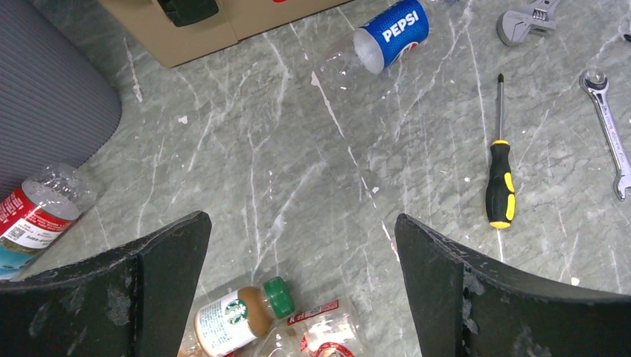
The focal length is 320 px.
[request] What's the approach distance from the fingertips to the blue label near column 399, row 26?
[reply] about 29.6 centimetres
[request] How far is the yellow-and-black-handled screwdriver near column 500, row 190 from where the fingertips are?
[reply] about 29.7 centimetres
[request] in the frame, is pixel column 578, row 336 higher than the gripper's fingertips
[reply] no
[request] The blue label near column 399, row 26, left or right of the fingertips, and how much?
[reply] 10.3 centimetres to the right
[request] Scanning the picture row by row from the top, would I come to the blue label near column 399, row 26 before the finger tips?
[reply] yes
